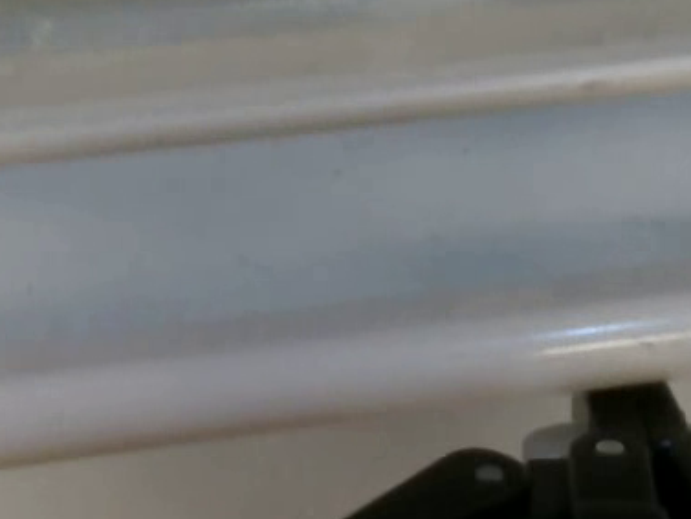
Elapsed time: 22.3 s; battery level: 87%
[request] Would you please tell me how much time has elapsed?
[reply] The elapsed time is 22.3 seconds.
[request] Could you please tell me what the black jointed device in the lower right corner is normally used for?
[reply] Gripping and moving objects
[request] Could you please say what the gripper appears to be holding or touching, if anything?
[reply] Possibly touching the pale rounded edge
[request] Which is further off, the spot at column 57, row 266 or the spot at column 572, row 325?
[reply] spot at column 57, row 266
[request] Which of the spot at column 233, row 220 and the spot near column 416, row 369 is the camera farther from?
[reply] spot at column 233, row 220
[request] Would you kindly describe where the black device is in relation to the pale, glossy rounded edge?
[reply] The black device is just below the pale, glossy rounded edge, towards the right.
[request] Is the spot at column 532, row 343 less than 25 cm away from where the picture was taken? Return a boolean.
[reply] True
